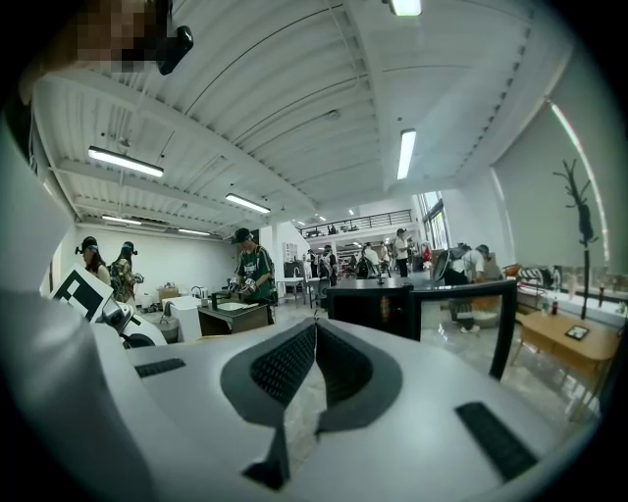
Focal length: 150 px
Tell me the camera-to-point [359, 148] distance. 2.01 metres
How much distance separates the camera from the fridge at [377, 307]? 0.70 metres
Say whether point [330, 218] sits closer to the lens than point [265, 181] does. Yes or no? no
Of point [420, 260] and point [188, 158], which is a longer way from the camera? point [420, 260]
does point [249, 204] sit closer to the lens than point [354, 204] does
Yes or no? yes
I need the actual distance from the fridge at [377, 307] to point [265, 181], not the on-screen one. 2.82 metres
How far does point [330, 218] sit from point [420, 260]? 3.92 metres
